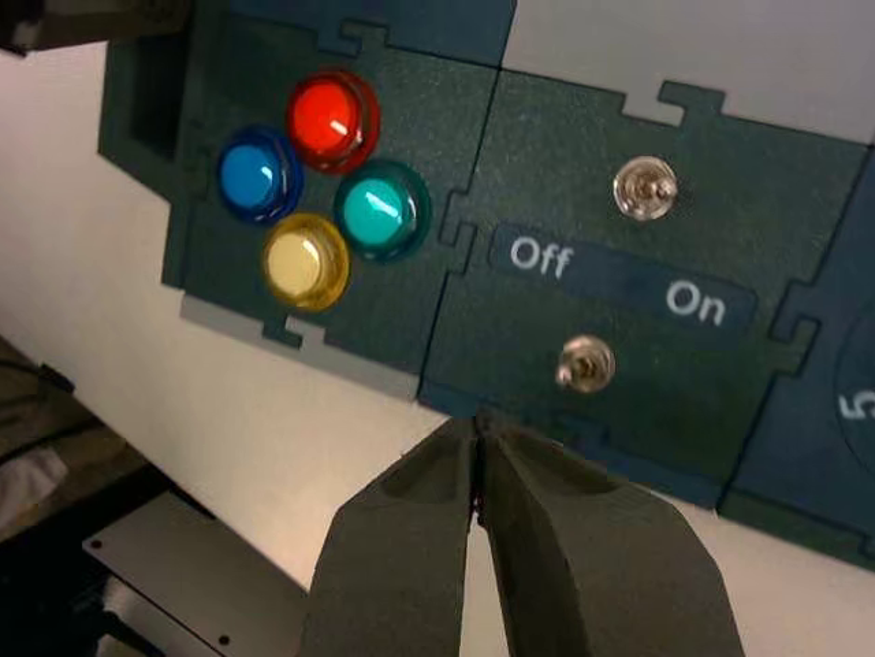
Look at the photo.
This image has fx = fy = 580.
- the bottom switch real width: 0.017 m
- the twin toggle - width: 0.017 m
